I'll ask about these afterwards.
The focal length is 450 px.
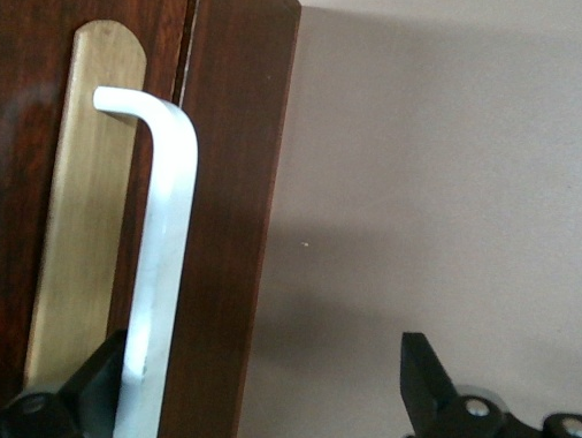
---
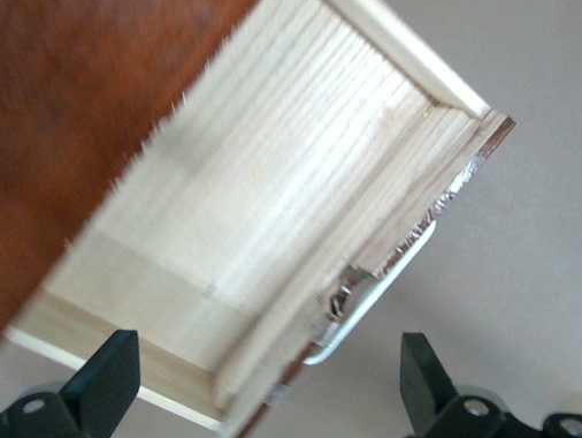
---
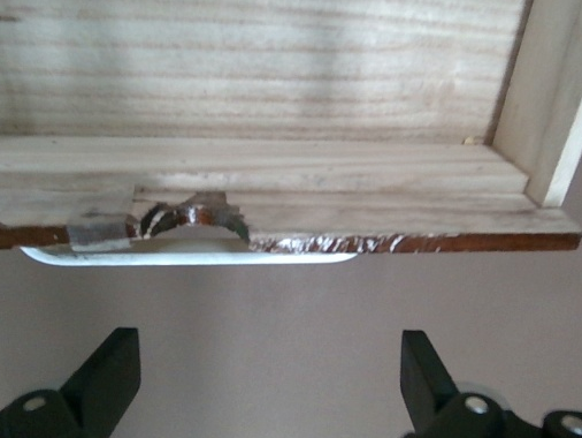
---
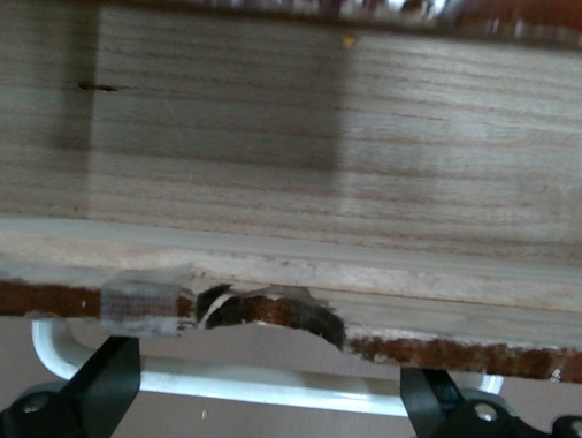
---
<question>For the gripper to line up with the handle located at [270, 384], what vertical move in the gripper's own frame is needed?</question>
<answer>down: 0.8 centimeters</answer>
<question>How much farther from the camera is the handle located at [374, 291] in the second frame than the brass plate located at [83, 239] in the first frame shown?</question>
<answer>20.3 centimeters</answer>
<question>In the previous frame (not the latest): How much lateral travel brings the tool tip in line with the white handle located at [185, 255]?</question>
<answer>left: 4.1 centimeters</answer>
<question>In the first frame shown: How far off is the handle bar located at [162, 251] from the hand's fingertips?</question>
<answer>6.7 centimeters</answer>
